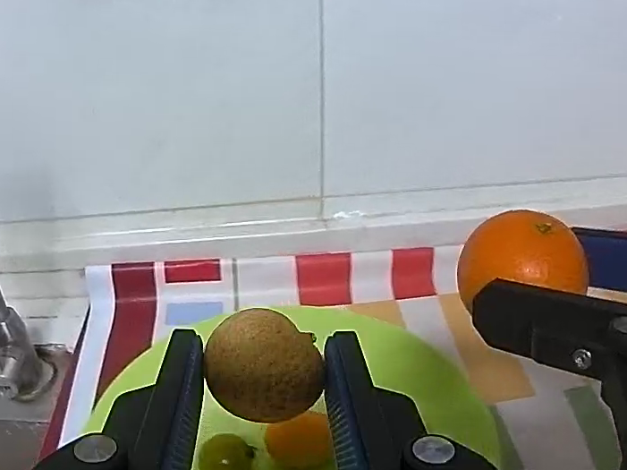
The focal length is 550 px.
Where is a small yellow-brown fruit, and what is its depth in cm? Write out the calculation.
Position in the image: (261, 364)
Edges: (264, 309), (264, 423)
Apparent size = 423 - 309 = 114 px
True size ~ 2.5 cm
Distance = focal length * true size / apparent size = 550 * 2.5 / 114 = 12.1 cm
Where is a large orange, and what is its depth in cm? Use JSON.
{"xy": [529, 247], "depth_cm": 13.7}
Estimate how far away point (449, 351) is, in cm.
34.0
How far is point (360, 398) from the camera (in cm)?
9.3
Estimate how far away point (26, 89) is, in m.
0.344
